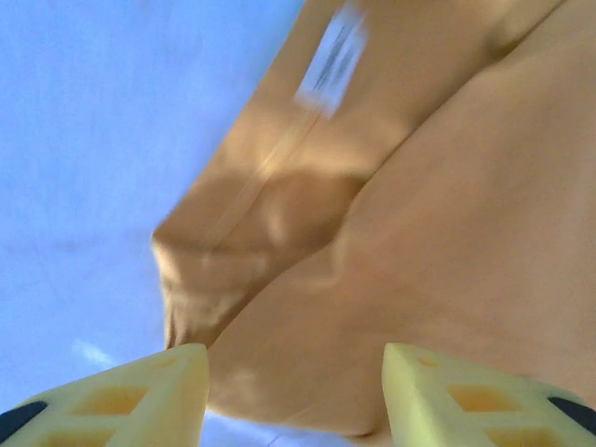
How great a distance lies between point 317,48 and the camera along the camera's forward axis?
0.159 m

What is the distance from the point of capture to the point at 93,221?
150 mm

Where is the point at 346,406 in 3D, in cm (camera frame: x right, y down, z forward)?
(2.6, 8.7, 17.4)

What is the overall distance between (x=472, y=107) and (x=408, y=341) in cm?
11.6

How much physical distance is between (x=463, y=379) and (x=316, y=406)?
0.386 feet

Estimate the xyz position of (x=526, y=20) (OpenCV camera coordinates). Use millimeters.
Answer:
(112, -98, 174)

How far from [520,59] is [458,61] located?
3.2cm

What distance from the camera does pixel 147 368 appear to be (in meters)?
0.075

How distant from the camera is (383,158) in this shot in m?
0.168

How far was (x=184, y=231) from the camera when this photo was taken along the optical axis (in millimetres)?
156

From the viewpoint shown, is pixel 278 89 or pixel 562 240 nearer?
pixel 278 89

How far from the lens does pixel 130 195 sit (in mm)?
151

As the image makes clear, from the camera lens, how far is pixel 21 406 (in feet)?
0.204

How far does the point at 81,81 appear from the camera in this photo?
0.145 metres

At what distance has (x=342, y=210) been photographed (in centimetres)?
16.5

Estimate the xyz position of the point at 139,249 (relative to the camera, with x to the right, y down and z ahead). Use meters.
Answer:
(-0.065, 0.010, 0.153)

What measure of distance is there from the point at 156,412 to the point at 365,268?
121 millimetres

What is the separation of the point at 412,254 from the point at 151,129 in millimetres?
128

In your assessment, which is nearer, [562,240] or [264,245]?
[264,245]

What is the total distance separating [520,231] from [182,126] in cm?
16.9

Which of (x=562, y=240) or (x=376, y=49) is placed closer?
(x=376, y=49)
